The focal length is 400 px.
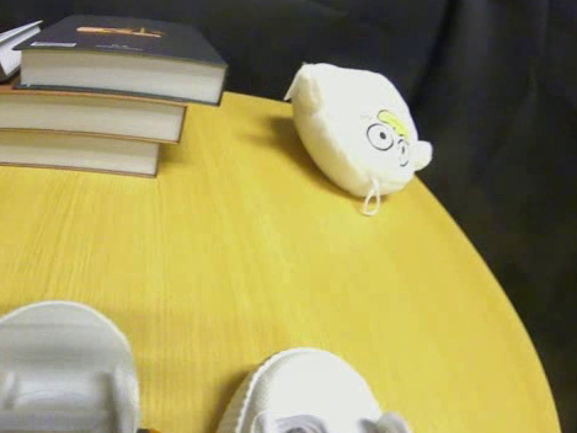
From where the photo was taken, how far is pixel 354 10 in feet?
2.453

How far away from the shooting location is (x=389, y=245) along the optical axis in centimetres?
38.8

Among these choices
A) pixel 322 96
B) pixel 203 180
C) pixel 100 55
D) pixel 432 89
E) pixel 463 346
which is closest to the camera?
pixel 100 55

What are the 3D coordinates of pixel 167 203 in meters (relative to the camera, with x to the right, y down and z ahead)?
(-0.098, -0.013, 0.322)

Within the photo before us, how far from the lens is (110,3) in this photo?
567 mm

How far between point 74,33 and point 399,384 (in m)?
0.423

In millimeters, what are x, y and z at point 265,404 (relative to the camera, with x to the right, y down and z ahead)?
(-5, 90, 157)

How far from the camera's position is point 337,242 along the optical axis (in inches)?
14.08

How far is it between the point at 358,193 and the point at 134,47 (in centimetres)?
27.6

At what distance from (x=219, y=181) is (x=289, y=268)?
129 millimetres

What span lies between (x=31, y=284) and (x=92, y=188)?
127mm

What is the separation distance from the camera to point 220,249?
0.295 m

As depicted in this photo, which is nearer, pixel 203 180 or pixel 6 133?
pixel 6 133

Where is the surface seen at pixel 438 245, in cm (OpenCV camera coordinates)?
(17.1, 2.8, 43.0)

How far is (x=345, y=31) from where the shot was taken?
0.775m

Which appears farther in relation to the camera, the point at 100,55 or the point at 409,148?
the point at 409,148

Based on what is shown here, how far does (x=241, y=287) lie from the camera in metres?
0.269

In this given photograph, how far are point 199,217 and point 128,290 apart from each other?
108 mm

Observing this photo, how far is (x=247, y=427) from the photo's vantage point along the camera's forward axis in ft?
0.481

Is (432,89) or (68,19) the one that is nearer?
(68,19)

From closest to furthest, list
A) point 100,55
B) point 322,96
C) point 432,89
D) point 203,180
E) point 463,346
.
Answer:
point 100,55
point 463,346
point 203,180
point 322,96
point 432,89

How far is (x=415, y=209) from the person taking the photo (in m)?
0.482

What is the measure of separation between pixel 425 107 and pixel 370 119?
1.974ft
